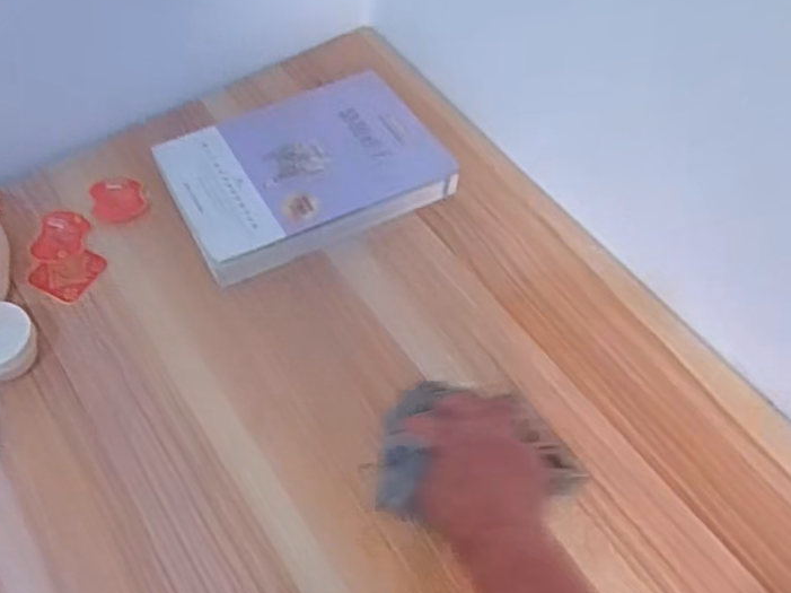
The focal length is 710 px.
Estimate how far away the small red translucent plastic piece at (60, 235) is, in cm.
64.2
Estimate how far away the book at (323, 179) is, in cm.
65.5
